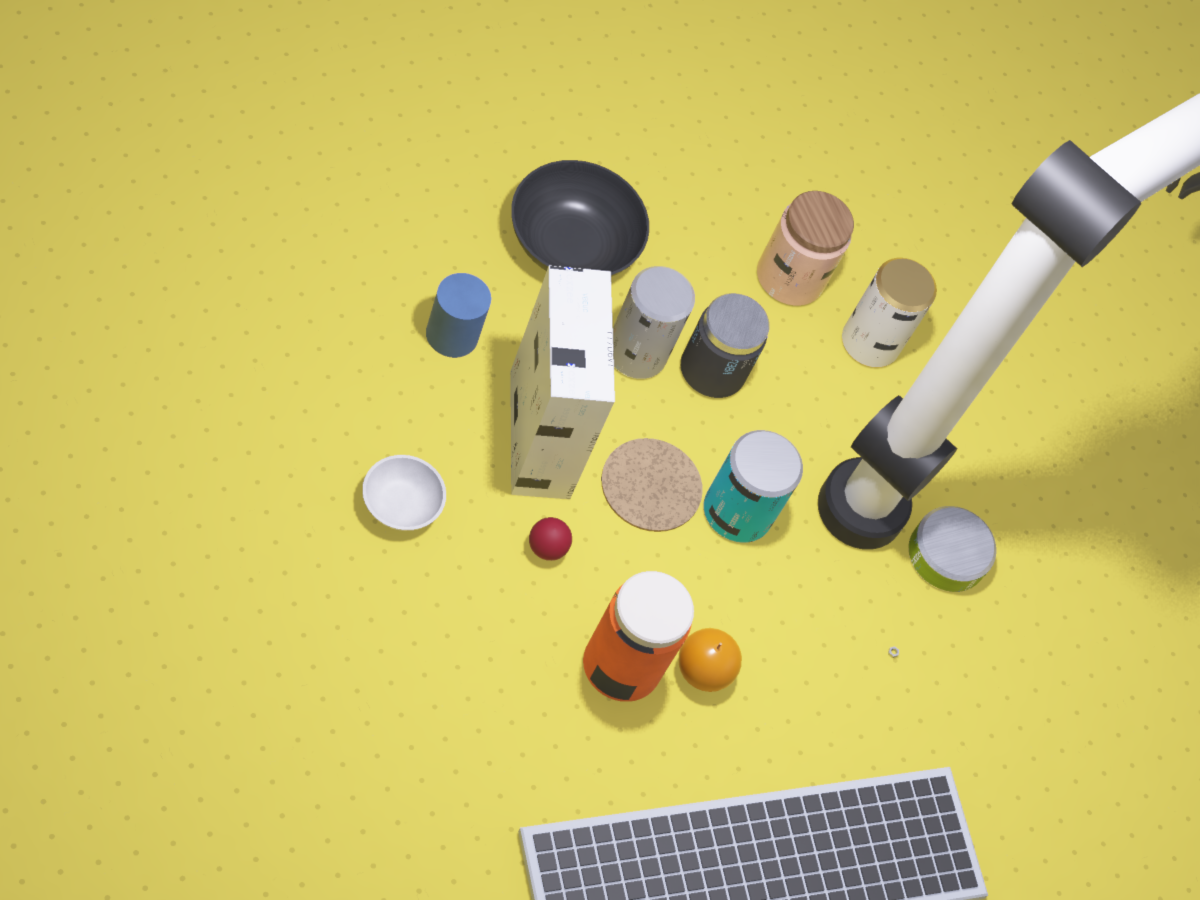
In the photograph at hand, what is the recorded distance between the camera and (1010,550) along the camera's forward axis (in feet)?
7.582

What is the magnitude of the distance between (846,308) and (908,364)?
0.091 metres

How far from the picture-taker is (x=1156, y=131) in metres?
1.882

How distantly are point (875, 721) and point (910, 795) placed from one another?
8.6 centimetres

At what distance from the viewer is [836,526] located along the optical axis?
225.4cm

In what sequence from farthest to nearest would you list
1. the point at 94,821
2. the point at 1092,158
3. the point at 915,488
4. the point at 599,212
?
the point at 599,212
the point at 915,488
the point at 94,821
the point at 1092,158

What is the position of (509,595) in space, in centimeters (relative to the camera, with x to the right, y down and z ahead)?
(-8.8, 14.1, 216.0)

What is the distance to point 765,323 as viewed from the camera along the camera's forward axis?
7.393 feet

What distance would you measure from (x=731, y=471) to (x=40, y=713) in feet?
2.251

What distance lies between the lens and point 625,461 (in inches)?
88.81

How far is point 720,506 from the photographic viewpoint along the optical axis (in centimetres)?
220.6

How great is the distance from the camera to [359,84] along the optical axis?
241.3 cm

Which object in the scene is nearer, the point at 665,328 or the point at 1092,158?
the point at 1092,158

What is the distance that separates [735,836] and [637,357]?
504mm

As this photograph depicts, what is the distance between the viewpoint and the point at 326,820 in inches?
79.23

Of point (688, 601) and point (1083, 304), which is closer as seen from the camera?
point (688, 601)

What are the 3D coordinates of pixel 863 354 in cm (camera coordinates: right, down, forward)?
(28.0, -10.1, 236.3)
